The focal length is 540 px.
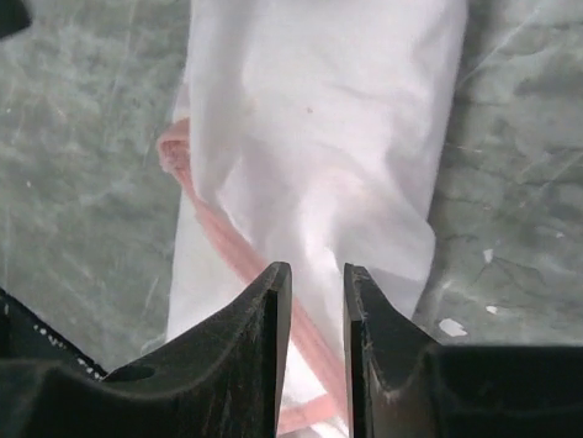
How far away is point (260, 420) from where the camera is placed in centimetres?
10.3

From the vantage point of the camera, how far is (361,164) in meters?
0.14

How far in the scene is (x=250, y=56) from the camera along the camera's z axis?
14.8 centimetres

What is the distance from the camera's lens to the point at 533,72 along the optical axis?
131 mm

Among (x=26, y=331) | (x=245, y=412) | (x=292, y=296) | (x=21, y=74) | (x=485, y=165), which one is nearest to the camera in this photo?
(x=245, y=412)

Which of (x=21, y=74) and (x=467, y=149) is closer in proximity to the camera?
(x=467, y=149)

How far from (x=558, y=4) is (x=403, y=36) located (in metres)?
0.04

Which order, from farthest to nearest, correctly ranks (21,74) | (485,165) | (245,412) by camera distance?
(21,74) > (485,165) > (245,412)

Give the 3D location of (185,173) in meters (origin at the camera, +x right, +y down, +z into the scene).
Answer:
(-0.033, -0.015, 0.174)

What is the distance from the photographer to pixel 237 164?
0.16m

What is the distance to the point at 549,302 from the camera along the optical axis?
0.15 metres

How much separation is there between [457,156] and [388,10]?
47mm

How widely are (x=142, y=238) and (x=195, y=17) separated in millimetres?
114

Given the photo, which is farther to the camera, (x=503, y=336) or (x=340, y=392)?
(x=340, y=392)

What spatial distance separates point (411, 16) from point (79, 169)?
0.18 m

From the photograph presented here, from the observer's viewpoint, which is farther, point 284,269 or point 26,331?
point 26,331

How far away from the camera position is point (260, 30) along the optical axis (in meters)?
0.14

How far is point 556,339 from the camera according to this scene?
0.492 feet

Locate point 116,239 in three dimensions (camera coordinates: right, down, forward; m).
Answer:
(-0.078, 0.009, 0.249)

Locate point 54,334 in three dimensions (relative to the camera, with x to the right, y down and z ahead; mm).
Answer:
(-130, 64, 308)

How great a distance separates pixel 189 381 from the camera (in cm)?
7.4
